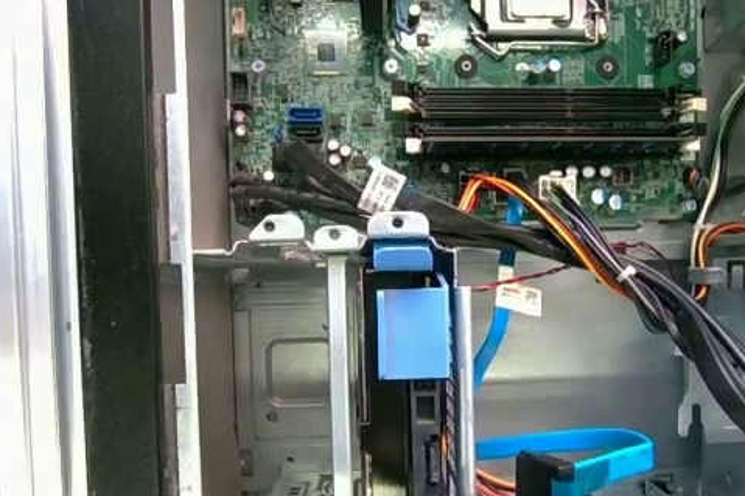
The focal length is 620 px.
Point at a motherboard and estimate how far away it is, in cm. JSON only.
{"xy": [447, 52], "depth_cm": 31.4}
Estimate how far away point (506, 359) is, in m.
0.342
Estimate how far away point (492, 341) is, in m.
0.277
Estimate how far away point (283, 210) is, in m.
0.283
